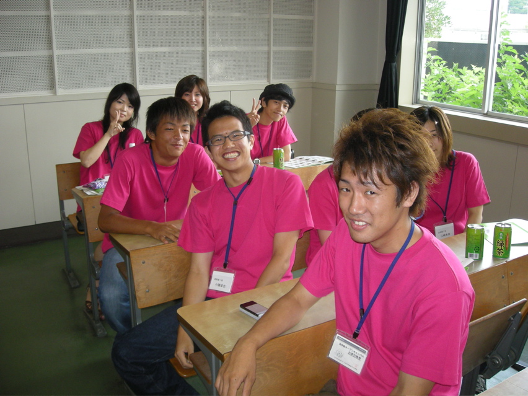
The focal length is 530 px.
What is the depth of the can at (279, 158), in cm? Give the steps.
Opposite edges: (278, 147), (278, 169)
Actual span: about 13.1 cm
Span in the image = 169 - 147 = 22 px
Distance = focal length * actual span / span in the image = 530 * 13.1 / 22 = 315.6 cm
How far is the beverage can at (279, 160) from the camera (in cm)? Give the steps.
Opposite edges: (278, 147), (278, 169)
Actual span: about 13.1 cm
Span in the image = 169 - 147 = 22 px
Distance = focal length * actual span / span in the image = 530 * 13.1 / 22 = 315.6 cm
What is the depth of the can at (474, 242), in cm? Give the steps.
Opposite edges: (475, 223), (474, 259)
Actual span: about 13.5 cm
Span in the image = sqrt((475 - 474)^2 + (259 - 223)^2) = 36 px
Distance = focal length * actual span / span in the image = 530 * 13.5 / 36 = 198.8 cm
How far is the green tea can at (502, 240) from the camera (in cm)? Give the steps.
Opposite edges: (503, 222), (501, 258)
Actual span: about 13.5 cm
Span in the image = sqrt((503 - 501)^2 + (258 - 222)^2) = 36 px
Distance = focal length * actual span / span in the image = 530 * 13.5 / 36 = 198.8 cm
